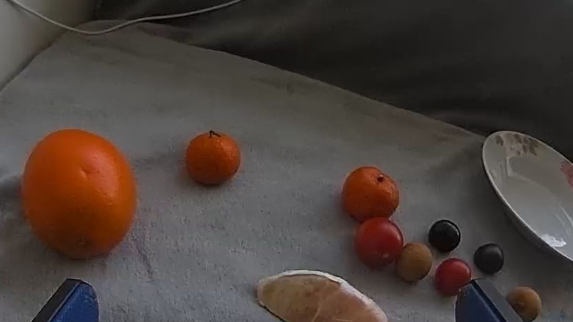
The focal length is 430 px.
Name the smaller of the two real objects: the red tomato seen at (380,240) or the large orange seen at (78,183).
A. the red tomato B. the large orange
A. the red tomato
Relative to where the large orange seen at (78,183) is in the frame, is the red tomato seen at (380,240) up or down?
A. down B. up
A. down
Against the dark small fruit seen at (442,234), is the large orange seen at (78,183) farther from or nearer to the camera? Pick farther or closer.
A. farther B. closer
B. closer
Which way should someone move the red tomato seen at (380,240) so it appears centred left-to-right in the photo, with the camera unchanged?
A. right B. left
B. left
